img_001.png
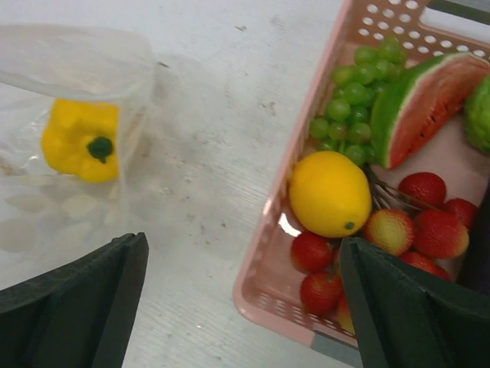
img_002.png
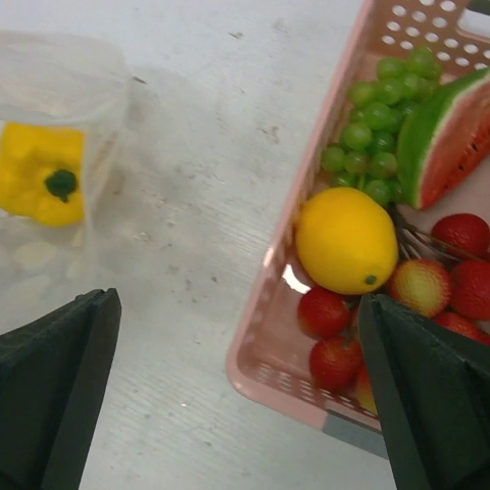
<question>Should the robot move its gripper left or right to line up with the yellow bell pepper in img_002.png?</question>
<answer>left</answer>
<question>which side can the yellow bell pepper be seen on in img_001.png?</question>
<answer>left</answer>
